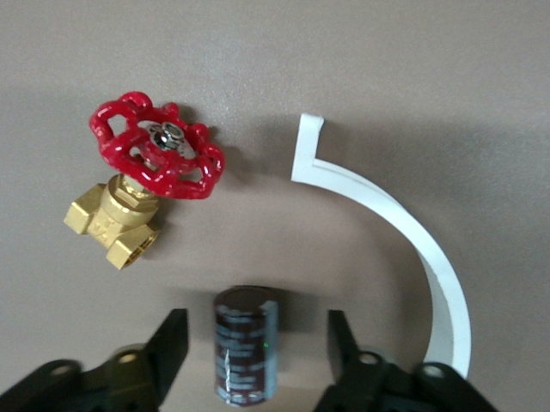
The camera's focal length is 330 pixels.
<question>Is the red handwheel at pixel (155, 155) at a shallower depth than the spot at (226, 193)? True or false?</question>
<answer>True</answer>
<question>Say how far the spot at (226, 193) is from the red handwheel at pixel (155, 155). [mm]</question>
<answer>49</answer>
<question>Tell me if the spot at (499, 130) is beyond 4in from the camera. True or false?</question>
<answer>True</answer>
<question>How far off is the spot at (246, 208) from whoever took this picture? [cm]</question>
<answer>15.8</answer>
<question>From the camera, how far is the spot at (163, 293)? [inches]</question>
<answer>6.8</answer>
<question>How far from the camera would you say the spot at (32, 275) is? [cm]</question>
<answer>18.1</answer>
